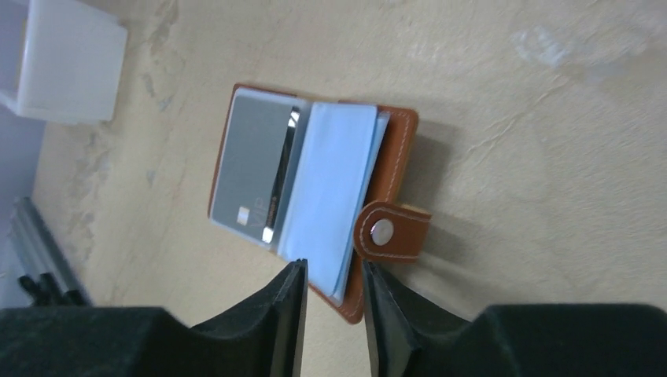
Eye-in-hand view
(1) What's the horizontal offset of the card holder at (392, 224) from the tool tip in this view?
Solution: That's 0.023 m to the right.
